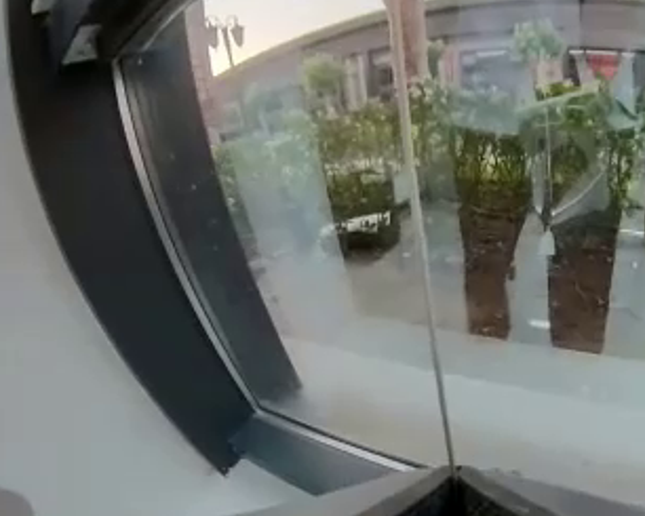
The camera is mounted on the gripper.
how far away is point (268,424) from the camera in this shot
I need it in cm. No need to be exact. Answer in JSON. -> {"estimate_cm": 55}
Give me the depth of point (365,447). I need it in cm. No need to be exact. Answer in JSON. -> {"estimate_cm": 43}
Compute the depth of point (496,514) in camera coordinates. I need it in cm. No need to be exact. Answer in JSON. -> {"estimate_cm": 6}
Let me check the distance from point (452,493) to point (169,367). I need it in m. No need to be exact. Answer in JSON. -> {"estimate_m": 0.48}
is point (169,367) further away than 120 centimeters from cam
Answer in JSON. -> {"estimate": false}
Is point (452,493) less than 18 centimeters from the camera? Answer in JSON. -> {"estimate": true}
